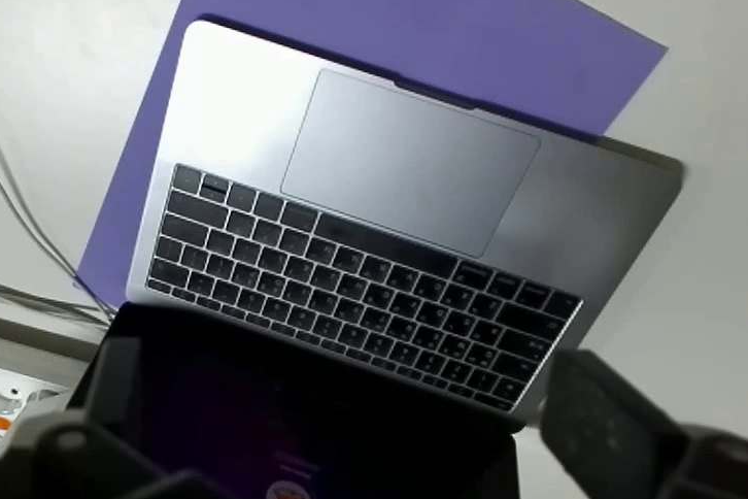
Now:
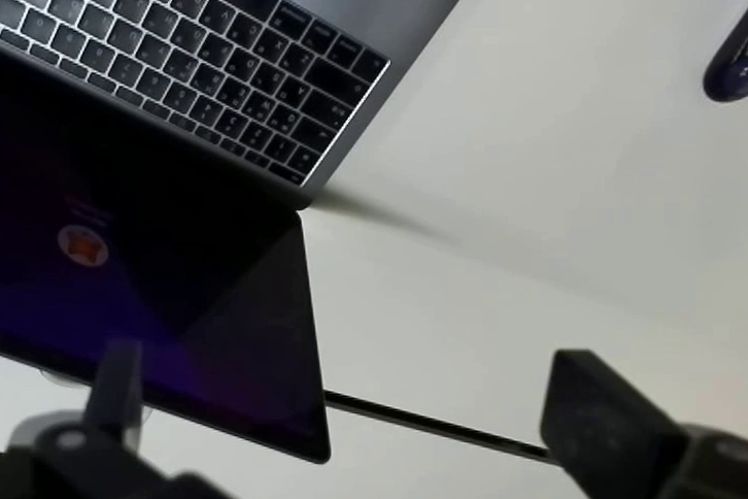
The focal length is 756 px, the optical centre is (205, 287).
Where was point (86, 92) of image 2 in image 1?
[295, 345]
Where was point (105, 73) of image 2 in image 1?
[310, 330]
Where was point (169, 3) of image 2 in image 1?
[358, 273]
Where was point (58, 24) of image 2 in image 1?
[266, 297]
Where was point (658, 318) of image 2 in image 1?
out of view
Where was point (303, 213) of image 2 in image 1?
[519, 434]
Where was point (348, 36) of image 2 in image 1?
[534, 282]
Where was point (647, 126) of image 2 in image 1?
out of view
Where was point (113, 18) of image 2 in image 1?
[311, 289]
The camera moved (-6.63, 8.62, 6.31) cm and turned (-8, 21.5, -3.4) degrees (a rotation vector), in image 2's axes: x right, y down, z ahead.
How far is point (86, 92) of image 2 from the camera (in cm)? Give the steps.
Same point in image 1: (295, 345)
Lens distortion: small
Corrected for the turn = (295, 345) rotated by (8, -21.5, 3.4) degrees = (6, 235)
Parallax in y = 235 - 92 = 143 px
Pixels from centre = 235 - 287 = -52 px
Depth = (focal length × move down - pixels from centre × move ahead) / parallax = (756 × 8.62 - (-52) × 6.31) / 143 = (6516.72 - (-328.12)) / 143 = 6844.84 / 143 = 47.9 cm
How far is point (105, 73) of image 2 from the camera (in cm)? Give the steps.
Same point in image 1: (310, 330)
Lens distortion: small
Corrected for the turn = (310, 330) rotated by (8, -21.5, 3.4) degrees = (22, 220)
Parallax in y = 220 - 73 = 147 px
Pixels from centre = 220 - 287 = -67 px
Depth = (focal length × move down - pixels from centre × move ahead) / parallax = (756 × 8.62 - (-67) × 6.31) / 147 = (6516.72 - (-422.77)) / 147 = 6939.49 / 147 = 47.2 cm
